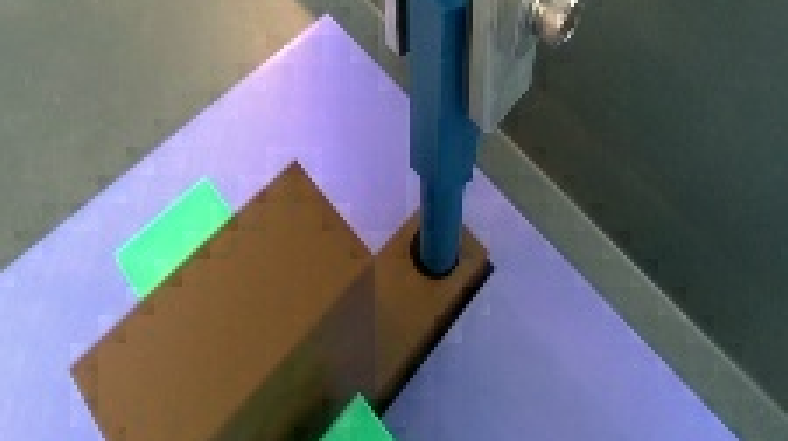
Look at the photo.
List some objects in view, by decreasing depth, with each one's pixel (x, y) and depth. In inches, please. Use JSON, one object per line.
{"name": "brown block", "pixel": [411, 309], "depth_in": 7.9}
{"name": "green block", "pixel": [201, 211], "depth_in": 6.3}

